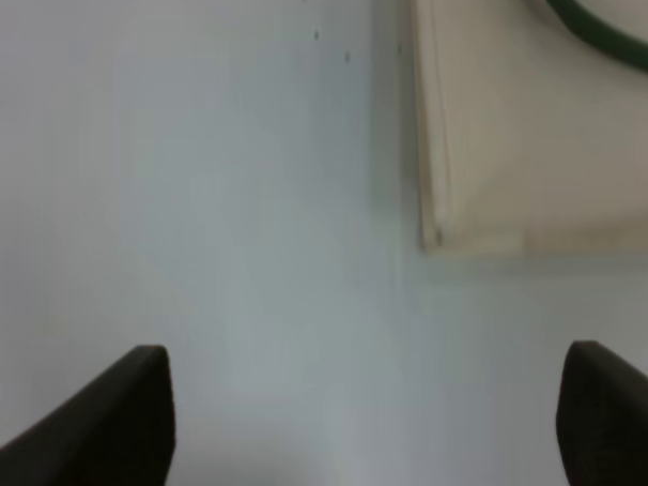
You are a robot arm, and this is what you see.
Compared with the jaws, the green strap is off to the right.
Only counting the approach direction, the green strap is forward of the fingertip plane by 29 cm.
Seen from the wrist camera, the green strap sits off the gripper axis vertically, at 3 cm up.
